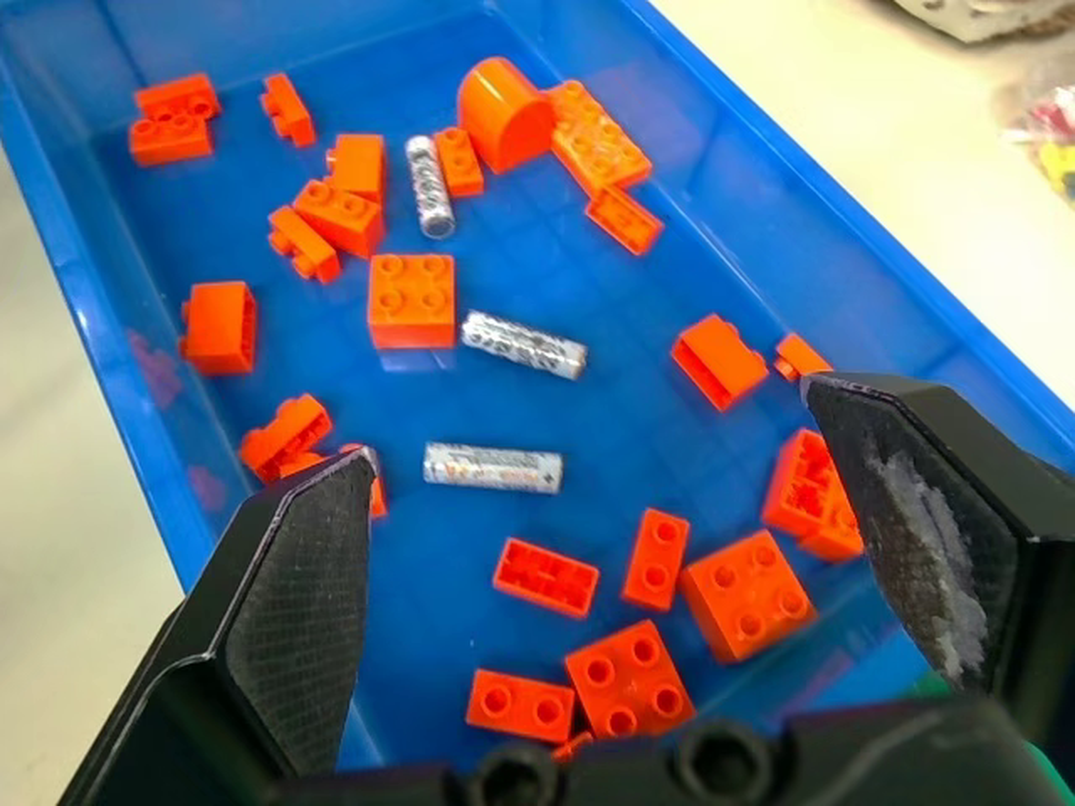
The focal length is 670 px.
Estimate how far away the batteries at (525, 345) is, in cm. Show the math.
Real span ≈ 4.4 cm
Edge pixels: (463, 325), (584, 364)
Apparent span = sqrt((584 - 463)^2 + (364 - 325)^2) = 127 px
Depth = focal length * real span / apparent span = 670 * 4.4 / 127 = 23.2 cm
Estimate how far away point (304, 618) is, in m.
0.074
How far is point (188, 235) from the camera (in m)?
0.242
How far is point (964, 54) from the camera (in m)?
0.372
